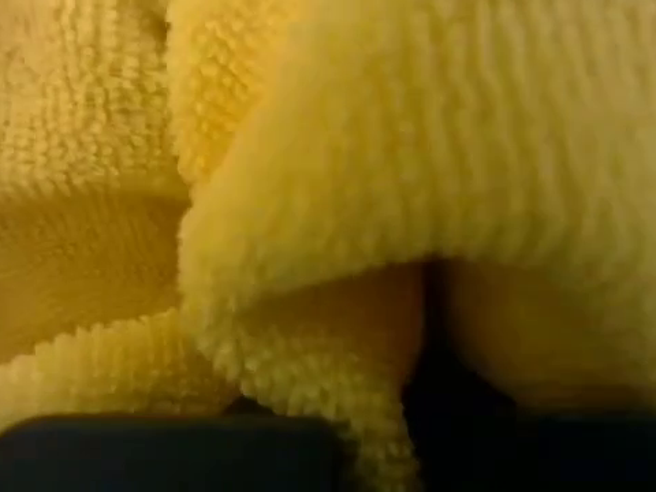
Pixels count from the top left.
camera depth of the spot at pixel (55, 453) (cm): 3.4
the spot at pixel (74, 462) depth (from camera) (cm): 3.4
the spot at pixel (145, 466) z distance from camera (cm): 3.4
